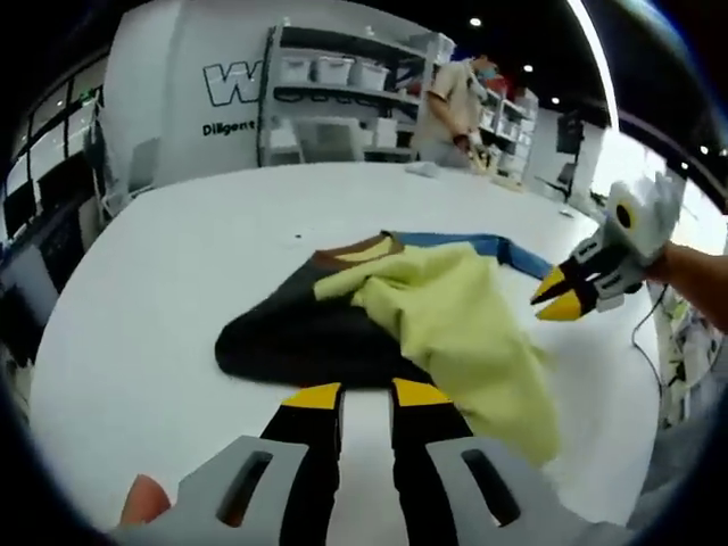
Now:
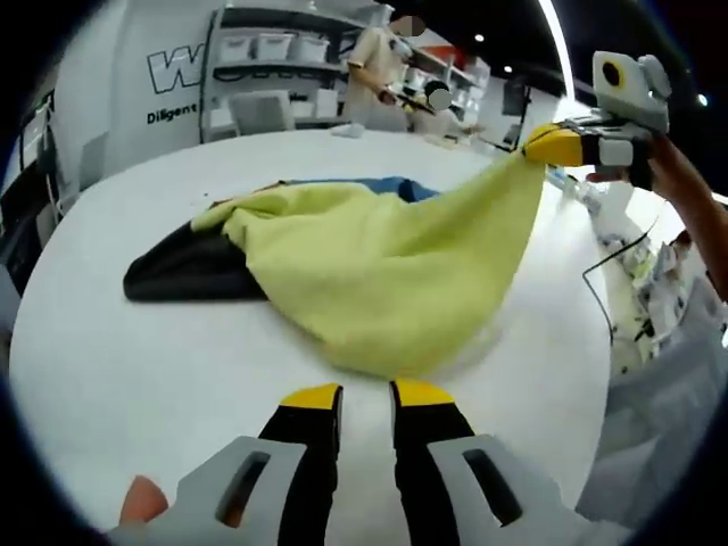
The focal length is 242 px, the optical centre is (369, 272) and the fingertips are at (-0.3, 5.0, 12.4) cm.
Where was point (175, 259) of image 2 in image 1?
[289, 330]
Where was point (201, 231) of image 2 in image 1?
[327, 300]
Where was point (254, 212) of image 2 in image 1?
[386, 281]
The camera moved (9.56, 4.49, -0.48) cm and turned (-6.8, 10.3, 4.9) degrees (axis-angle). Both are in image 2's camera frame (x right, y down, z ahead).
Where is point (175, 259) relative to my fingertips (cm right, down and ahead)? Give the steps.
In image 1: (289, 330)
Lens distortion: too large to triangulate
Estimated depth ≈ 17.0 cm
Right of the camera ≈ -17.9 cm
Down from the camera ≈ -1.1 cm
Offset = (right, down, depth) - fingertips = (-17.9, -1.1, 17.0) - (-0.3, 5.0, 12.4) = (-17.6, -6.1, 4.6) cm
Would the fingertips close on that exact spot? no
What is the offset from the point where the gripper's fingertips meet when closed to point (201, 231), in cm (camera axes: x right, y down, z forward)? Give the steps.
In image 1: (327, 300)
Lens distortion: too large to triangulate
Estimated depth ≈ 19.2 cm
Right of the camera ≈ -16.3 cm
Down from the camera ≈ -4.0 cm
Offset = (right, down, depth) - fingertips = (-16.3, -4.0, 19.2) - (-0.3, 5.0, 12.4) = (-16.0, -9.0, 6.8) cm
Would the fingertips close on that exact spot? no
